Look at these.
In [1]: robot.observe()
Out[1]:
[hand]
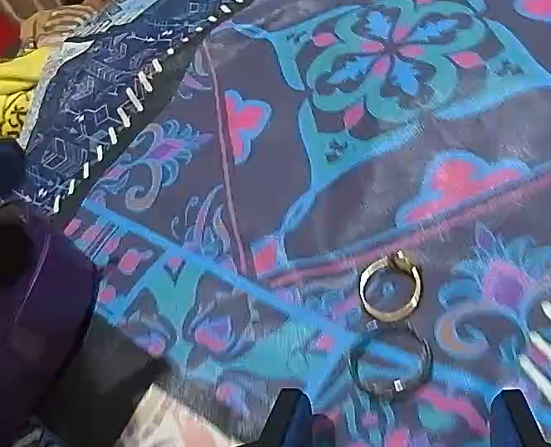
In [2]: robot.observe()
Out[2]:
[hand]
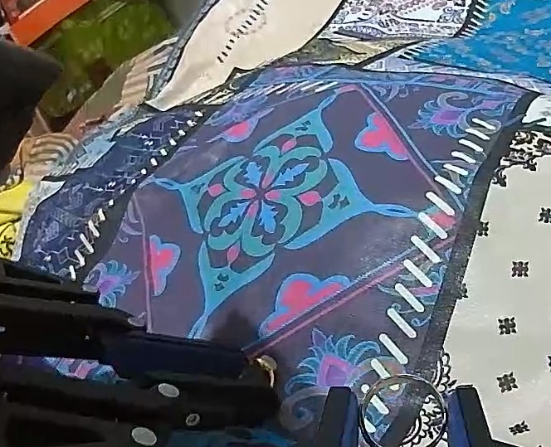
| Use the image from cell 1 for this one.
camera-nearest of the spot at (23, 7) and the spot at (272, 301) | spot at (272, 301) |
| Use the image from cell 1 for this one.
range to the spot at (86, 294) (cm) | 17 |
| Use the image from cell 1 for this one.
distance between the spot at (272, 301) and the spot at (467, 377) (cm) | 6 |
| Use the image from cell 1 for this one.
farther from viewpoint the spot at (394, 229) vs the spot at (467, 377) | spot at (394, 229) |
